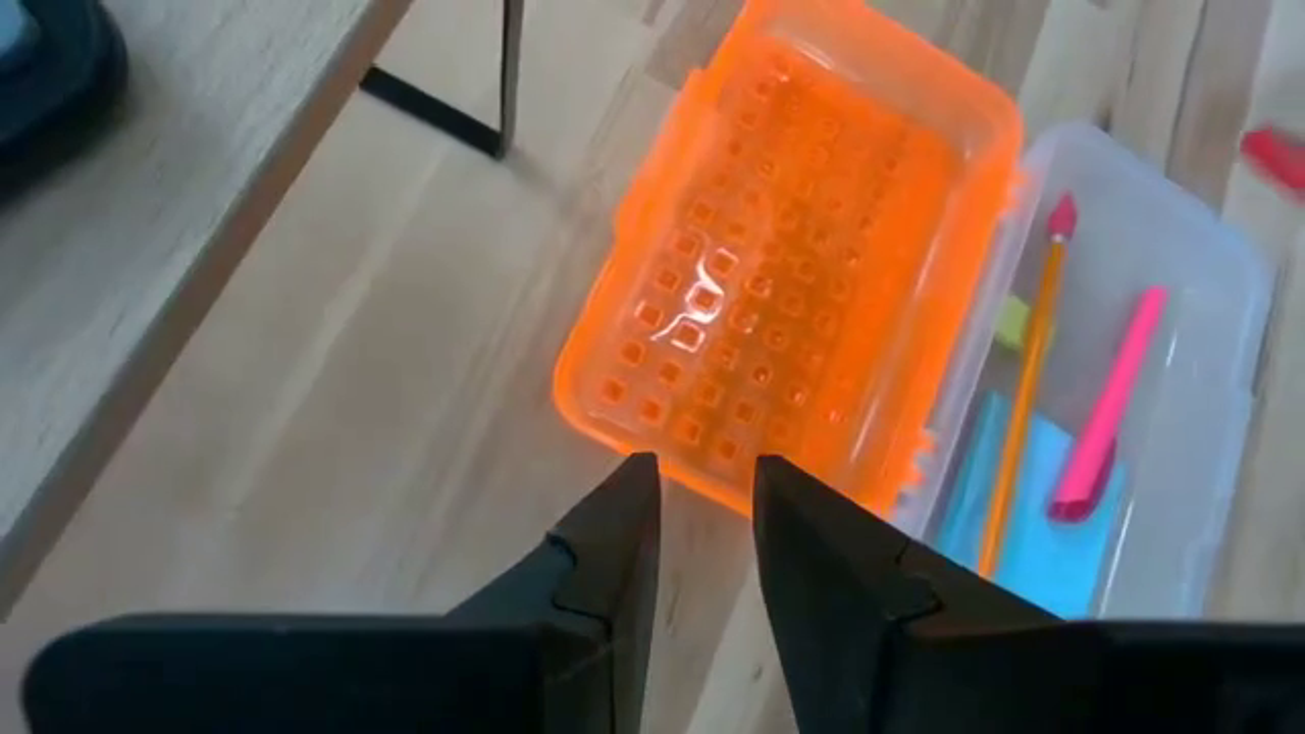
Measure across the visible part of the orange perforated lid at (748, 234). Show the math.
Real size ≈ 14.6 cm
Opposite edges: (629, 185), (962, 324)
Size in the image = sqrt((962 - 629)^2 + (324 - 185)^2) = 361 px
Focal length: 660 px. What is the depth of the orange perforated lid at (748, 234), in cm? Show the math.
Distance = focal length * real size / size in the image = 660 * 14.6 / 361 = 26.7 cm
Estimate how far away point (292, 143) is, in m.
0.110
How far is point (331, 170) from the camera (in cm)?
25.2
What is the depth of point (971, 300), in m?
0.265
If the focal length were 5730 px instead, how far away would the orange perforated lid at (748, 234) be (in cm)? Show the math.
Distance = focal length * real size / size in the image = 5730 * 14.6 / 361 = 231.7 cm
